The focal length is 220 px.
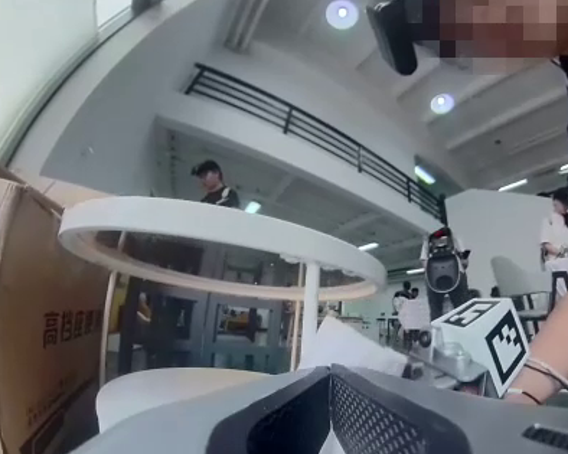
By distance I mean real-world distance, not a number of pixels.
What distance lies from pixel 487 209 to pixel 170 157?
6.722 metres

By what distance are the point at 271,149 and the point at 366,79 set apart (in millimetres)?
4123

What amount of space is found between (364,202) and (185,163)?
3257mm

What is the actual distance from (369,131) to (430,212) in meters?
2.568

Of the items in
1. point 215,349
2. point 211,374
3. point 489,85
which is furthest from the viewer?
point 489,85

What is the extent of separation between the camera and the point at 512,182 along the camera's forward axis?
592.9 centimetres

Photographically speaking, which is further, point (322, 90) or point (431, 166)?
point (431, 166)

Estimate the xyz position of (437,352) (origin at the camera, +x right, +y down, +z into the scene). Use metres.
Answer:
(0.147, 0.120, 0.157)

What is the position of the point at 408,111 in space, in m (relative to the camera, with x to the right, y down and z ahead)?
(3.533, -3.585, 5.584)

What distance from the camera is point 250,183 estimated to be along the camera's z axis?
4197 mm

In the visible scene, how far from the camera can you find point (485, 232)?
3.712 m

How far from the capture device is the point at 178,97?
2649mm

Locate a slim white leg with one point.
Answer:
(307, 310)

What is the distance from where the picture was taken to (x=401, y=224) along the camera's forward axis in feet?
13.431

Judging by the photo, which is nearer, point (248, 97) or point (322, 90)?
point (248, 97)

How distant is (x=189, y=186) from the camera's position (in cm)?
456.5

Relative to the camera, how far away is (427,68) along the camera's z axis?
427.4cm

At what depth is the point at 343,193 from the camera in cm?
353.4
